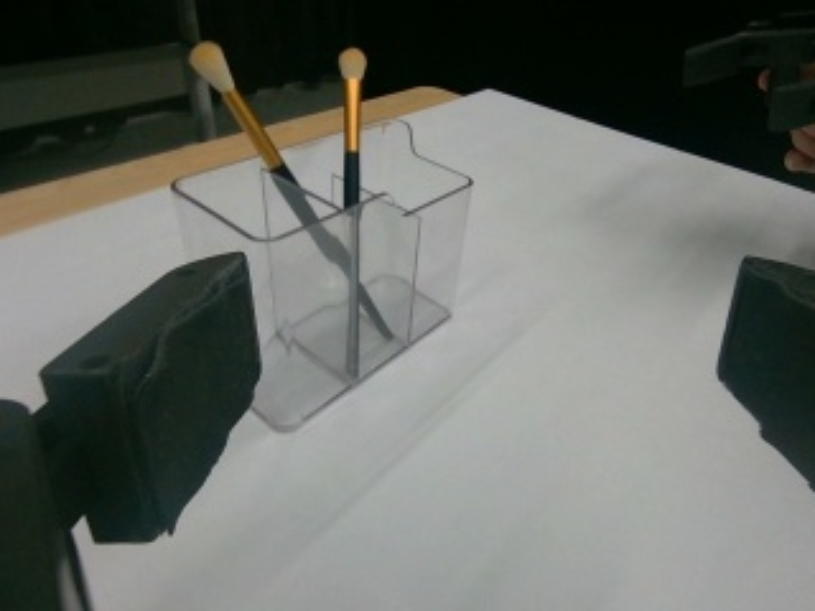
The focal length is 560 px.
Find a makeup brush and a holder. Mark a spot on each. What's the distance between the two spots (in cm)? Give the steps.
Makeup brush: at (205, 57), depth ~ 21.3 cm
Holder: at (355, 268), depth ~ 23.0 cm
Gap in the image plane ~ 9.8 cm
Depth gap = 23.0 - 21.3 = 1.7 cm
Distance = sqrt(gap in the image plane**2 + depth gap**2) = sqrt(9.8**2 + 1.7**2) = 9.9 cm
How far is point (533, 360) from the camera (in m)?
0.31
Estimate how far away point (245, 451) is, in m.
0.24
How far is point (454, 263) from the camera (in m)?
0.30
